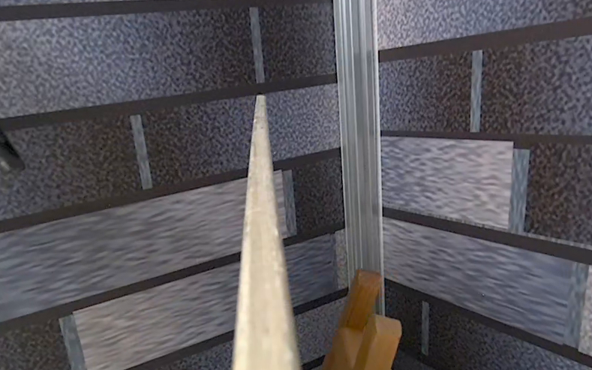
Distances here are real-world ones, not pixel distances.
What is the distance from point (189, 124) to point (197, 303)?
0.192 m

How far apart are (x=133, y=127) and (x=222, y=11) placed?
0.495 ft

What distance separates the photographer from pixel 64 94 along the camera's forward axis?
1.590ft

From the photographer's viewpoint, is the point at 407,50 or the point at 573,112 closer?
the point at 573,112

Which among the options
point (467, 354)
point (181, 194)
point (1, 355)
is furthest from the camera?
point (467, 354)

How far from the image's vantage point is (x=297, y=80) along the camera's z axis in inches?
24.94

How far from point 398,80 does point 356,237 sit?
191 mm

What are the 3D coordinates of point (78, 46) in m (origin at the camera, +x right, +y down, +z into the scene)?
(-0.207, -0.118, 0.490)

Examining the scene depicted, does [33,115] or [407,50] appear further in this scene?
[407,50]

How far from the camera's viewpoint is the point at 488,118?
54.5 centimetres

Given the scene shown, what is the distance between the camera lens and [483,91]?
54.6cm

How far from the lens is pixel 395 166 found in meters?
0.656

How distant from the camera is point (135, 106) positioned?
52.5 cm

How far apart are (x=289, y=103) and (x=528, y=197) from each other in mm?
278

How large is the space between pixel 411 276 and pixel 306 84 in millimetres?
261

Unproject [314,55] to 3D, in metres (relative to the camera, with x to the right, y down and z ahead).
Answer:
(0.019, -0.138, 0.644)

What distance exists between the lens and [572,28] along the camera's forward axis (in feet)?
1.551

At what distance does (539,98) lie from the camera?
0.500m

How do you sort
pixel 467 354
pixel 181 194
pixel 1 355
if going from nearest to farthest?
pixel 1 355 → pixel 181 194 → pixel 467 354

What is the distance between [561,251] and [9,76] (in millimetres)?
531

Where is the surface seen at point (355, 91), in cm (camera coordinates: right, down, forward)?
(7.0, -10.0, 65.4)

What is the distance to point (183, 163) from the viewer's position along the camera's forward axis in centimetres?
55.9

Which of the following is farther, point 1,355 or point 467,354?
point 467,354
